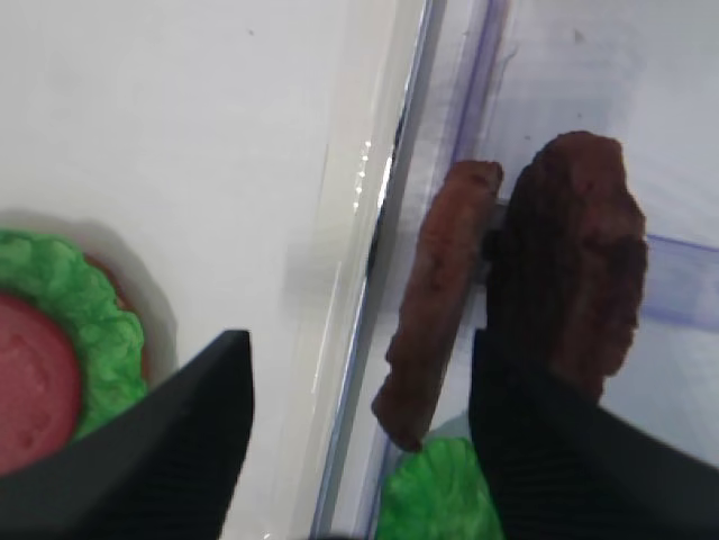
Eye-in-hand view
true distance the point at x=586, y=522 to the point at x=310, y=369 (cm) = 17.9
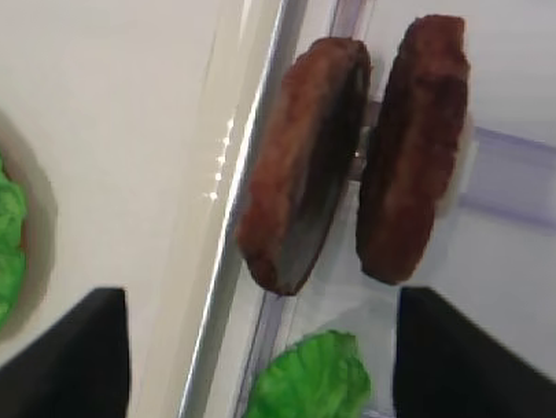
true distance the point at x=489, y=267 to the point at x=496, y=396 (cm) = 21.1
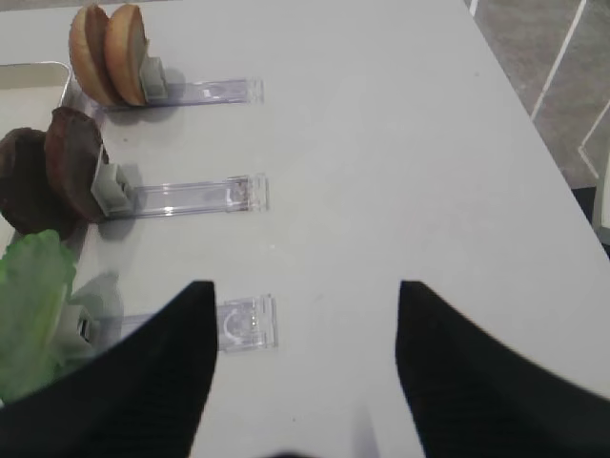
true distance the point at x=155, y=123 to the point at x=265, y=127 (cm) = 11.4
